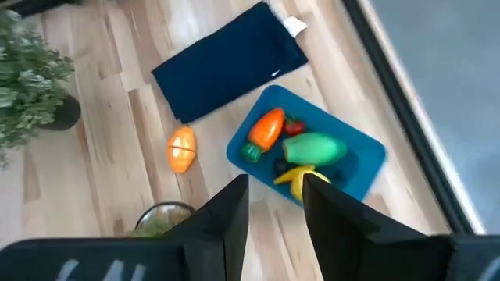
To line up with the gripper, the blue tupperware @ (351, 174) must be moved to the left in this image.
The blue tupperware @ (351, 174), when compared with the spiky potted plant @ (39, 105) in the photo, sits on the right.
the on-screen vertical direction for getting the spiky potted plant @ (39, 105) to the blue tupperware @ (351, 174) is down
